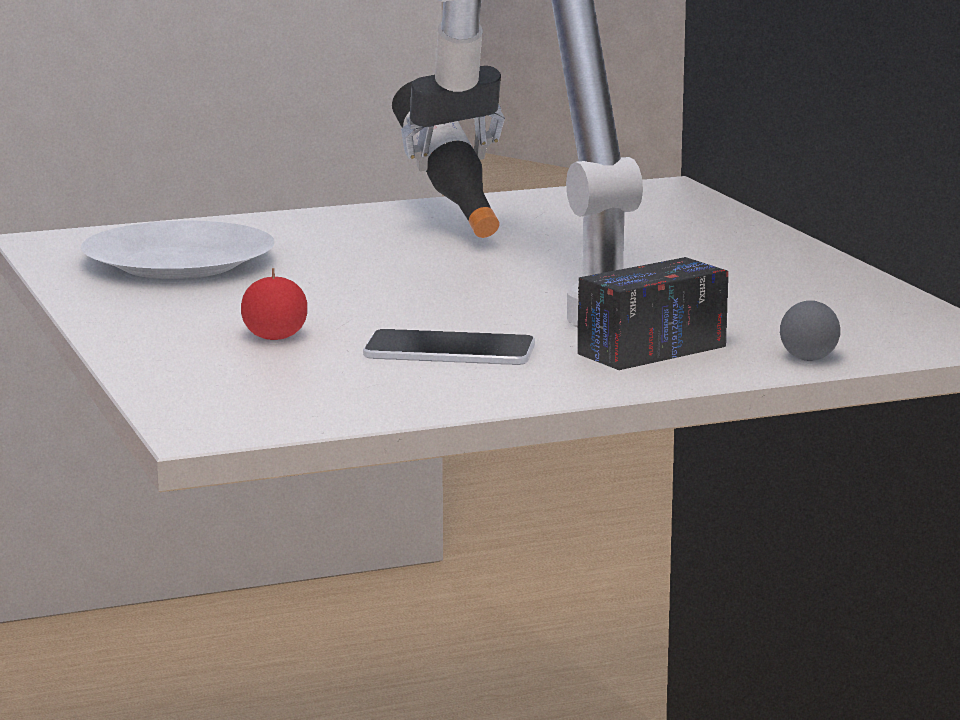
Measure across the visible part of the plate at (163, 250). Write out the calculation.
Actual size ~ 19.8 cm
Edge pixels: (82, 250), (267, 250)
Apparent size = 267 - 82 = 185 px
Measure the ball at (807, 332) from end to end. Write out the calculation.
Actual size ~ 5.6 cm
Edge pixels: (789, 351), (831, 309)
Apparent size = sqrt((831 - 789)**2 + (351 - 309)**2) = 59 px
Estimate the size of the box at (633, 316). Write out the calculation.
Actual size ~ 14.8 cm
Edge pixels: (578, 327), (727, 299)
Apparent size = sqrt((727 - 578)**2 + (327 - 299)**2) = 152 px
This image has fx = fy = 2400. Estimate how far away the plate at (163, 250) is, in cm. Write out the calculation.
Depth = focal length * actual size / apparent size = 2400 * 19.8 / 185 = 256.9 cm
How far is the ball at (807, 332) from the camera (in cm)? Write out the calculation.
Depth = focal length * actual size / apparent size = 2400 * 5.6 / 59 = 227.8 cm
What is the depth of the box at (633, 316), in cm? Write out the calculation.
Depth = focal length * actual size / apparent size = 2400 * 14.8 / 152 = 233.7 cm
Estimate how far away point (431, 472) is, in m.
3.830
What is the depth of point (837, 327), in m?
2.246
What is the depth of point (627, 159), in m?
2.345
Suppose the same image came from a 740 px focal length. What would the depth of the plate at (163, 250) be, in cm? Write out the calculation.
Depth = focal length * actual size / apparent size = 740 * 19.8 / 185 = 79.2 cm
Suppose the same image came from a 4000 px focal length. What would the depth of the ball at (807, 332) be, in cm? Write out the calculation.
Depth = focal length * actual size / apparent size = 4000 * 5.6 / 59 = 379.7 cm
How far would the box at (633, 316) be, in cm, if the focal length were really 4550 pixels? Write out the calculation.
Depth = focal length * actual size / apparent size = 4550 * 14.8 / 152 = 443.0 cm
